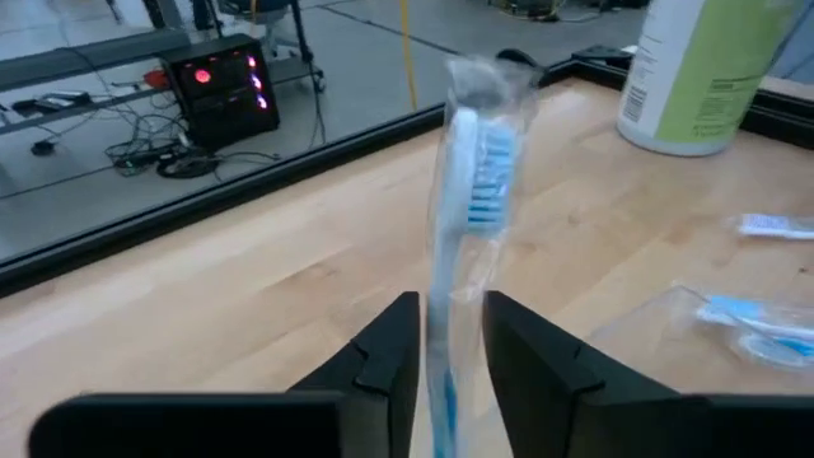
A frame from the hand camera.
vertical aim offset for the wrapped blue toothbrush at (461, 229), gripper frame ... Up: 0.020 meters.
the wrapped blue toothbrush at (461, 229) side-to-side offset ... Right: 0.003 meters.
